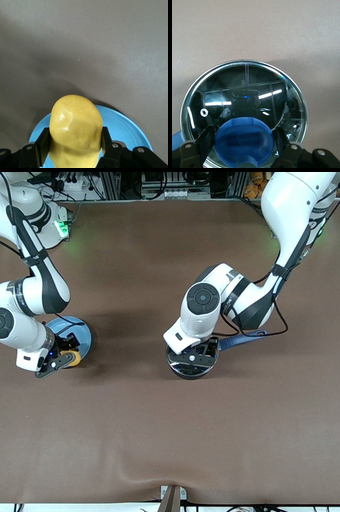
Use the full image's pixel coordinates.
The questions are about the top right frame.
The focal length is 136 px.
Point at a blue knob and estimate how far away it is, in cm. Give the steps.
Location: (243, 139)
Edge pixels: (214, 143), (274, 140)
Size in the image = sqrt((274 - 214)^2 + (143 - 140)^2) = 60 px
True size: about 6.1 cm
Depth = focal length * true size / size in the image = 136 * 6.1 / 60 = 13.8 cm
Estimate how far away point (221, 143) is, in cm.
13.7
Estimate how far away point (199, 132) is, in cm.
18.8
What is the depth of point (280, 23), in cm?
24.5
